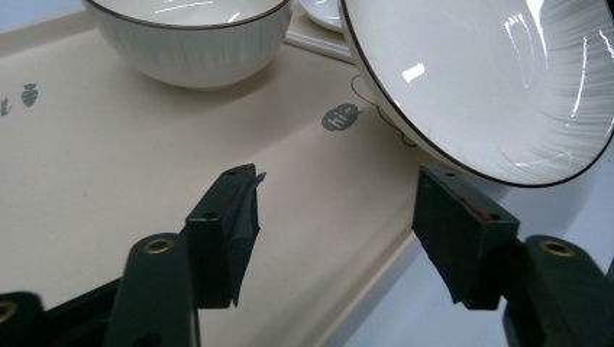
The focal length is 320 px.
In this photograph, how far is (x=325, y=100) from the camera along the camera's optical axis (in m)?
0.22

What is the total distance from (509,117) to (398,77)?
76mm

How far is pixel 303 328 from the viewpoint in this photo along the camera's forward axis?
13.9cm

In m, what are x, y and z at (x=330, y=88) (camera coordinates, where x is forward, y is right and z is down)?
(0.228, 0.017, -0.062)

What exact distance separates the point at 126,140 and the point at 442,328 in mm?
195

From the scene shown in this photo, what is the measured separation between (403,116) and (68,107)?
19.3 centimetres

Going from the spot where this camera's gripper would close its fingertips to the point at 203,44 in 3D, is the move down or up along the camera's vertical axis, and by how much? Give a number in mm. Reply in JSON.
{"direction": "up", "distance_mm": 69}

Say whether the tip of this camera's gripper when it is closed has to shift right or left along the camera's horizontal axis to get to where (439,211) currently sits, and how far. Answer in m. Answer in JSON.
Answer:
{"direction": "right", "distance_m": 0.027}

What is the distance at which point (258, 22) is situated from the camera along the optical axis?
0.504 feet

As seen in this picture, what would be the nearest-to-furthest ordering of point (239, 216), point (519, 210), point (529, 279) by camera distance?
point (529, 279) → point (239, 216) → point (519, 210)

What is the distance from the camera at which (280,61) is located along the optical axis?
0.779 feet

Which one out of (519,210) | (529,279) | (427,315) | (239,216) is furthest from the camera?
(519,210)

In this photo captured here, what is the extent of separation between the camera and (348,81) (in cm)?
23.4

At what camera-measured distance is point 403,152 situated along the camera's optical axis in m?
0.20

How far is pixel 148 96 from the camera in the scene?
0.663 feet

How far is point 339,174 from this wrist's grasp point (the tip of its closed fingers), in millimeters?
75

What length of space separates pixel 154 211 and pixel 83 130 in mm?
71

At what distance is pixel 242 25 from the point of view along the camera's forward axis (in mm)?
149

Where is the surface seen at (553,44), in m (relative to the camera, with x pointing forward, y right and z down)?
(0.201, 0.159, -0.084)

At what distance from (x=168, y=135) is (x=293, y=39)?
0.411 ft

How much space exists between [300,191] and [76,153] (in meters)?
0.13

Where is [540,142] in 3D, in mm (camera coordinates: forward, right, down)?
(180, 135, -18)

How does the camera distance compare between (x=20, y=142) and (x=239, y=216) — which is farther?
(x=20, y=142)

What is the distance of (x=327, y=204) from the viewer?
6.93 inches

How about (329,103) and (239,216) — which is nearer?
(239,216)

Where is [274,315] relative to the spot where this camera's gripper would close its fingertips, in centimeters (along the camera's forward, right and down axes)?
(2.7, -2.4, 5.6)
